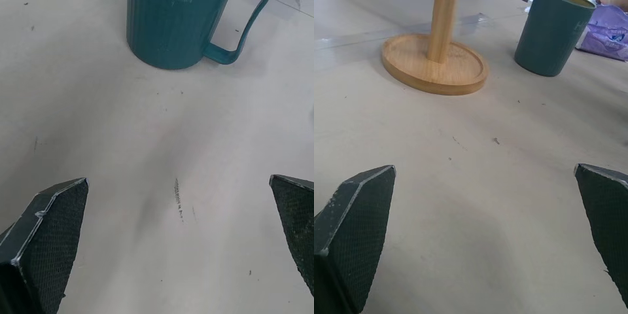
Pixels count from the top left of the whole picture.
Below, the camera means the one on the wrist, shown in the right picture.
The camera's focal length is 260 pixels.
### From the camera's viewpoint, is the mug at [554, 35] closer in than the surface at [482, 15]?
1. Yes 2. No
1

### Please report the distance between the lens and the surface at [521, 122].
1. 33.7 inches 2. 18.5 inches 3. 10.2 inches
3

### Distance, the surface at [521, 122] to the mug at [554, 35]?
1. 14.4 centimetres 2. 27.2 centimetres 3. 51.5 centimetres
1

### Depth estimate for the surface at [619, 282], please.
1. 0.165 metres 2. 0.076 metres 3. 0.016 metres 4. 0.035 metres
2

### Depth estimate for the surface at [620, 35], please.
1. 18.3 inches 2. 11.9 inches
1

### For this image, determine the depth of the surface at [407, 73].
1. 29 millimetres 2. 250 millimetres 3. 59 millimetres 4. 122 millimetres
2

